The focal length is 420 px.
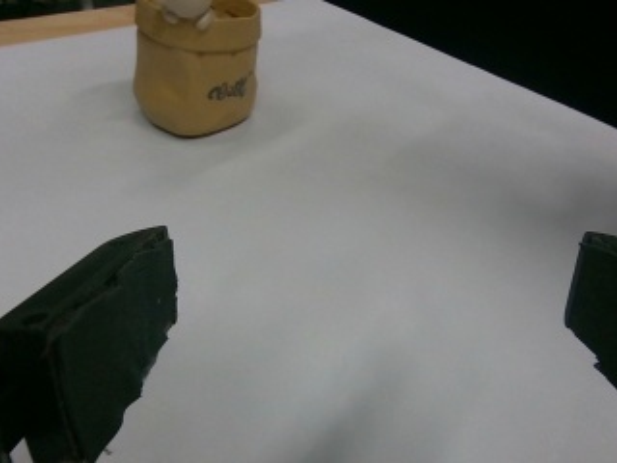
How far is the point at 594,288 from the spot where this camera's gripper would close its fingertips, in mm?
53

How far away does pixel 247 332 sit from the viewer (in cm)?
19.2

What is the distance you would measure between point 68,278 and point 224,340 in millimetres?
125

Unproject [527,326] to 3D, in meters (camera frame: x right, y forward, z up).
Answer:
(0.119, 0.221, -0.052)

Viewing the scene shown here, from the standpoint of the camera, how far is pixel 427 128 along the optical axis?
0.36 m

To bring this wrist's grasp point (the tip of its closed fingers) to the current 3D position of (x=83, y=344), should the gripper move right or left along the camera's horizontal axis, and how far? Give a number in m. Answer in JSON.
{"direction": "left", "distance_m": 0.049}

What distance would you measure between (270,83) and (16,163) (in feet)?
0.68

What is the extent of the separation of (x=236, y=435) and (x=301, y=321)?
5.9 cm

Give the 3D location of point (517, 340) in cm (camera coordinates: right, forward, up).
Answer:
(11.0, 21.4, -5.7)

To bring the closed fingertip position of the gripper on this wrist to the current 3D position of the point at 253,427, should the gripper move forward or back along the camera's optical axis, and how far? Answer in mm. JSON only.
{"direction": "forward", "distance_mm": 50}

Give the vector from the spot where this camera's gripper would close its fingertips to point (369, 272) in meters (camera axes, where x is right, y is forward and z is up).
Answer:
(0.018, 0.118, -0.015)

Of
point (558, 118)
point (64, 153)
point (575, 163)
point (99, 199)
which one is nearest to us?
point (99, 199)

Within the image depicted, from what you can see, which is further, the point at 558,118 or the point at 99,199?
the point at 558,118

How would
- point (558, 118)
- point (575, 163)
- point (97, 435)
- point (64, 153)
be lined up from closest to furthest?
1. point (97, 435)
2. point (64, 153)
3. point (575, 163)
4. point (558, 118)

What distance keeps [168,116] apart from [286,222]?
0.11m

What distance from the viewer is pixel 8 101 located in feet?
0.95

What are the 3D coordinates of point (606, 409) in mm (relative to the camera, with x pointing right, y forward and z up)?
(144, 192, -86)

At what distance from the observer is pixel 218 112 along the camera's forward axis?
11.35 inches

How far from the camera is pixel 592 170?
367 mm

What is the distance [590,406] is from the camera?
19.3 centimetres

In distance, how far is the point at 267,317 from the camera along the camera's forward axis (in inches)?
7.85

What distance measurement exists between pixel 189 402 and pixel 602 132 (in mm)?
484

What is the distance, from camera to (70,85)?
31.6 centimetres

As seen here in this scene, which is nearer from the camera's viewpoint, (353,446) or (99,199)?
(353,446)

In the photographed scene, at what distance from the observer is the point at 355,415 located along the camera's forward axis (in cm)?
17.2

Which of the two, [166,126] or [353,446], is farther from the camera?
[166,126]

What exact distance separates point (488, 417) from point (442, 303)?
0.06 metres
